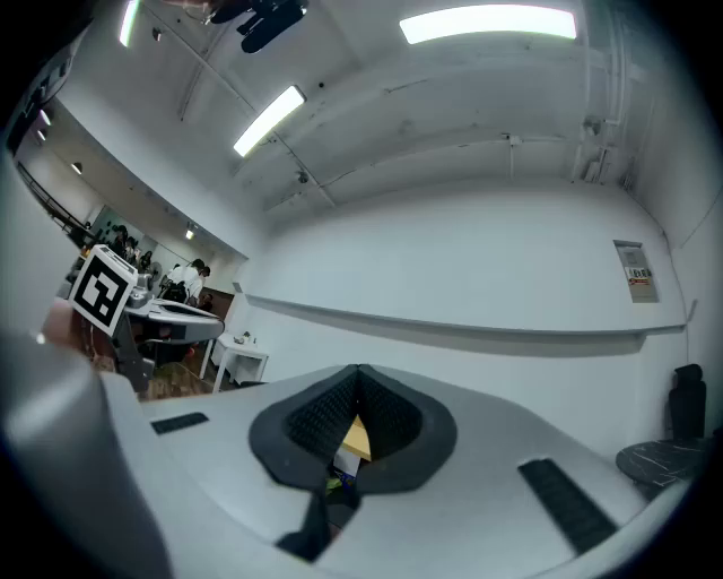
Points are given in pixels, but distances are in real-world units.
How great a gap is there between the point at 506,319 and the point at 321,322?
66.37 inches

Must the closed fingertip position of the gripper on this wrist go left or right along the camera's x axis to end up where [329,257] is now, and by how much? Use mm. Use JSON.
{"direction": "left", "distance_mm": 381}

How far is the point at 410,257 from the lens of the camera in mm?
1473

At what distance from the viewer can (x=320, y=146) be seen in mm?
1766

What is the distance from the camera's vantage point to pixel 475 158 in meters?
1.300

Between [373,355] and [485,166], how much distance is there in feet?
7.187

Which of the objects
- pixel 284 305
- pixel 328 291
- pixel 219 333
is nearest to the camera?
pixel 219 333

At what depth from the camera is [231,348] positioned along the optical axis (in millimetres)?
1601

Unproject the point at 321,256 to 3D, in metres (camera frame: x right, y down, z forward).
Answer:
(-0.506, -0.364, 2.103)

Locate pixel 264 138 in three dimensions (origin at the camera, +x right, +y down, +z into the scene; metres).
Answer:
(-1.312, -1.989, 1.702)

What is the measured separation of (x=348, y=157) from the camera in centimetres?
186.7

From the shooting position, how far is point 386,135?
1508 millimetres

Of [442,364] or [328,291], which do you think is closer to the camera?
[442,364]

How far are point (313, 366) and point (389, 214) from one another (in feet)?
6.103

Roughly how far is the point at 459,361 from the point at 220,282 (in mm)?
4990

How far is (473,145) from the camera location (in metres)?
1.175

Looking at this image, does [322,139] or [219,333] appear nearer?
[219,333]

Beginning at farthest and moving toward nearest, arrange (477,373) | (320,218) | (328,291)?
(320,218), (328,291), (477,373)

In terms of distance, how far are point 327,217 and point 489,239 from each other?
2152 mm

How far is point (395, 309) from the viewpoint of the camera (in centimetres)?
132.1

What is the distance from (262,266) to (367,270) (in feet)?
7.390

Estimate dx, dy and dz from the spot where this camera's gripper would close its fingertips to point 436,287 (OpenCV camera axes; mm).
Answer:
(580, -31, 1132)

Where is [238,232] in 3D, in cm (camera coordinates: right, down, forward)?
(-230.4, -98.8, 273.1)

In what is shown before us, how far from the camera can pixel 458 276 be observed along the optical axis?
1191 millimetres

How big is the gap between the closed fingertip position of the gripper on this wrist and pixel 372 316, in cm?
134.3

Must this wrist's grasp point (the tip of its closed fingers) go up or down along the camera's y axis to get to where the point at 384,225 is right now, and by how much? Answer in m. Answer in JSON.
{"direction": "up", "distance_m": 0.705}

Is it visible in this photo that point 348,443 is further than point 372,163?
No
